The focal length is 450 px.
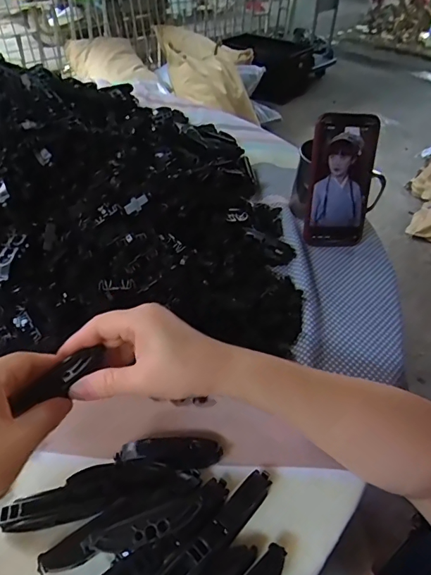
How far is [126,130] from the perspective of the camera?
1.734ft

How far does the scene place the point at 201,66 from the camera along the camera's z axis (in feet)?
7.542

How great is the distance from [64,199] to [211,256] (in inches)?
6.40

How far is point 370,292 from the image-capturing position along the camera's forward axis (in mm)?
529

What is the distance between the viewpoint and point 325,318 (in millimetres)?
488

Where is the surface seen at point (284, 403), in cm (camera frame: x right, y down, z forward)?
(5.2, 8.7, 33.9)

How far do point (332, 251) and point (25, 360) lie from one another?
416 mm

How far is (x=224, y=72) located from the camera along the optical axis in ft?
7.893

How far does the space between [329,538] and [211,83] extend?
2.293m

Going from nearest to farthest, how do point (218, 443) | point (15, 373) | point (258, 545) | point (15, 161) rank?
point (15, 373) → point (258, 545) → point (218, 443) → point (15, 161)

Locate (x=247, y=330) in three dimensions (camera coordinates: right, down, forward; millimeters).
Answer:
(30, 40, 425)

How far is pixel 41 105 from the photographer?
0.500 metres

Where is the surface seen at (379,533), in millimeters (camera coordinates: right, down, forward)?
(209, 312, 576)

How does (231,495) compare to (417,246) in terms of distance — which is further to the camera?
(417,246)

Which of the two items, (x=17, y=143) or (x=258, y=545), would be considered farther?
(x=17, y=143)

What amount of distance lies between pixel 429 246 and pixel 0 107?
2092 millimetres

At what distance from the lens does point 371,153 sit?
1.797 ft

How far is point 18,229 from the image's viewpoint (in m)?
0.453

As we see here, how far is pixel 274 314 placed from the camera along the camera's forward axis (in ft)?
1.497

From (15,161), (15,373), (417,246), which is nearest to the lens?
(15,373)

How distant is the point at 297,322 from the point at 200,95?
205.5 centimetres

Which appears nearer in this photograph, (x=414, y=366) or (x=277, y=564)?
(x=277, y=564)

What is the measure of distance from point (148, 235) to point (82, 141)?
5.65 inches
